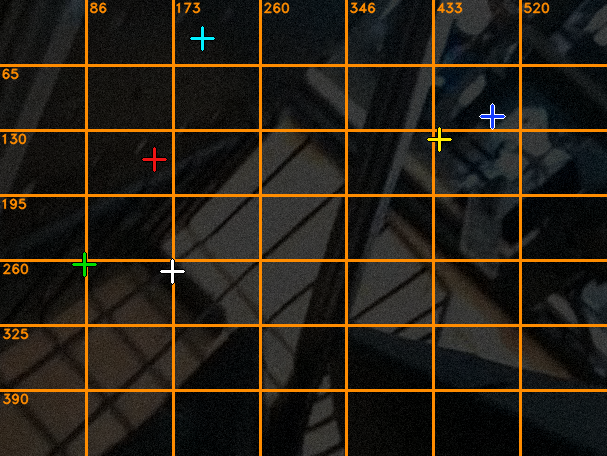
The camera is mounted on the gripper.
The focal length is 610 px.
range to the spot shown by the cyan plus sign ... 0.17 m.
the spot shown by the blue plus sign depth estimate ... 3.61 m.
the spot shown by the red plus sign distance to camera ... 0.21 m.
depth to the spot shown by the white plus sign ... 0.35 m.
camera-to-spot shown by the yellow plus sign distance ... 3.65 m.
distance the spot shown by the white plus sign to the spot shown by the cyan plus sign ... 0.21 m.
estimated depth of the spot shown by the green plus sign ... 0.23 m.
